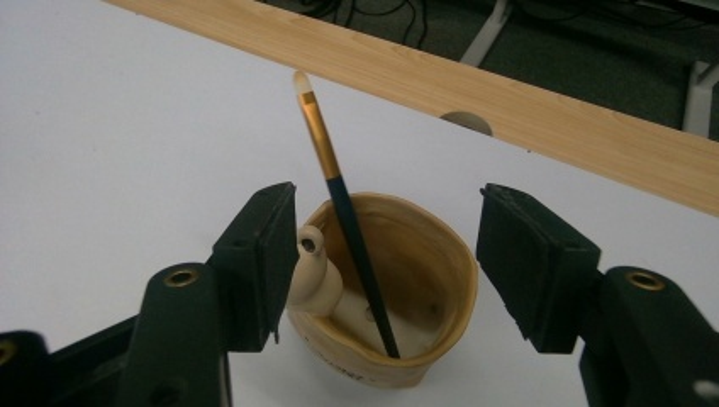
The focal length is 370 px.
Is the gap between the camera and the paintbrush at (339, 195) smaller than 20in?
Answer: Yes
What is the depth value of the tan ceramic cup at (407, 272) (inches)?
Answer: 7.9in
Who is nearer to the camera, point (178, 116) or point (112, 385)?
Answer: Point (112, 385)
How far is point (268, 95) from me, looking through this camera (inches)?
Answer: 12.3in
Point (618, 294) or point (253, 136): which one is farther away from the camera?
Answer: Point (253, 136)
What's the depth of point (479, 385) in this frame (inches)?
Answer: 7.6in
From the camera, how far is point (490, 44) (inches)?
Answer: 60.5in
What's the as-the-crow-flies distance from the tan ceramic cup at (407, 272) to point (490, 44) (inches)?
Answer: 63.1in
